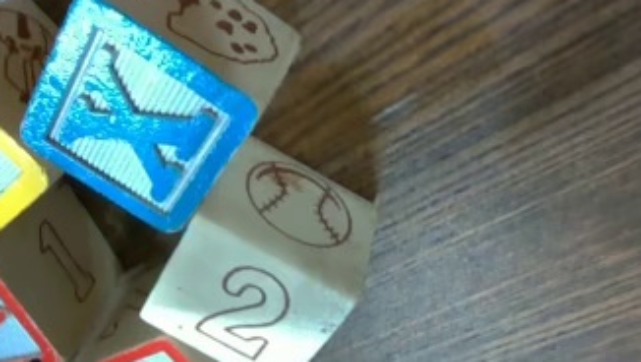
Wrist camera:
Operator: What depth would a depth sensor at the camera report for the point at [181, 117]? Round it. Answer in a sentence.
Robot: Its depth is about 4 inches.
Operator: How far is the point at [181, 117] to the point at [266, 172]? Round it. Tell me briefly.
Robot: Roughly 1 inch.
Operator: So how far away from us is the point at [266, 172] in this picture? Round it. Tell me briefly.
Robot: 5 inches from the camera.
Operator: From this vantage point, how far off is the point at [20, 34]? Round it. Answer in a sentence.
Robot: It's roughly 4 inches from the lens.
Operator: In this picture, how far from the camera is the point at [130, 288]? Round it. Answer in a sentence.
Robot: It's about 6 inches away.
